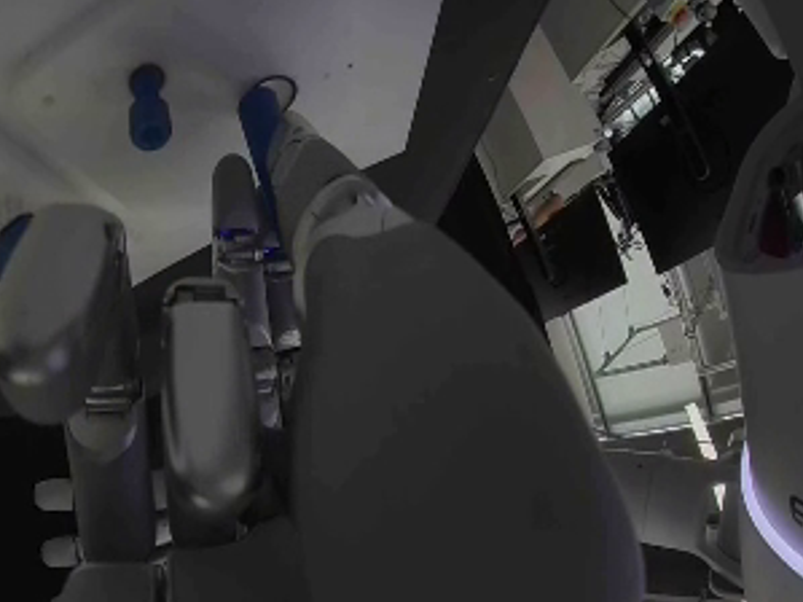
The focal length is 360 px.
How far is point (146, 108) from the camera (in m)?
0.096
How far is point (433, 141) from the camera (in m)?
0.276
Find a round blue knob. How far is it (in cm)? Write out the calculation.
Position in the image: (151, 119)
Opposite edges: (150, 65), (150, 149)
Size in pixels = 149 - 65 = 84 px
True size ≈ 2.4 cm
Distance = focal length × true size / size in pixels = 360 × 2.4 / 84 = 10.3 cm
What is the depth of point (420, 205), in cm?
40.1
